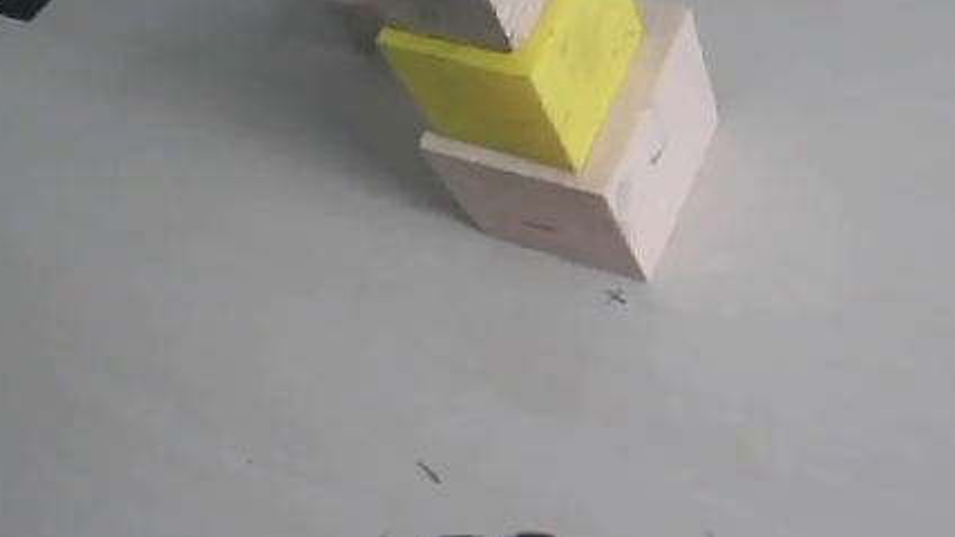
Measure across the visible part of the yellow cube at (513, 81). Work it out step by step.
Real span: about 8.4 cm
Edges: (431, 125), (640, 15)
Apparent span = sqrt((640 - 431)^2 + (125 - 15)^2) = 236 px
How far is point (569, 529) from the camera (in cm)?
42.8
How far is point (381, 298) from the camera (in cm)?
49.8
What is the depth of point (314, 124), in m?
0.551
